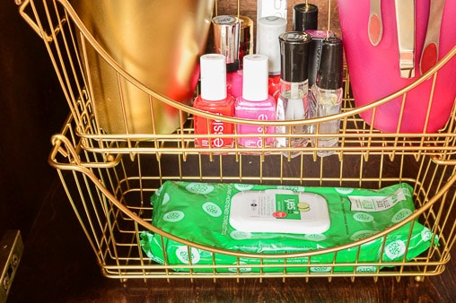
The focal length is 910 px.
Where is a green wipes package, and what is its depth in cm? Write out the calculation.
Pixel: (281, 227)
Endpoints: (144, 232), (432, 235)
Size in the image = sqrt((432 - 144)**2 + (235 - 232)**2) = 288 px
Actual size ~ 21.9 cm
Distance from the camera = focal length * actual size / size in the image = 910 * 21.9 / 288 = 69.2 cm
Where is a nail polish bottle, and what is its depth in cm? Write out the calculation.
Pixel: (293, 88)
Endpoints: (292, 155), (294, 31)
Size in the image = sqrt((294 - 292)**2 + (155 - 31)**2) = 124 px
Actual size ~ 8.8 cm
Distance from the camera = focal length * actual size / size in the image = 910 * 8.8 / 124 = 64.6 cm
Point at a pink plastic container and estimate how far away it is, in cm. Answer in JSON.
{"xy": [385, 55], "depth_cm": 61.8}
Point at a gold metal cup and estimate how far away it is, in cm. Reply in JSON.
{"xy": [144, 45], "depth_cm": 60.5}
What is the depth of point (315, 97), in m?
0.661
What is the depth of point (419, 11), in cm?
58.7
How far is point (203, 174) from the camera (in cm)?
79.1
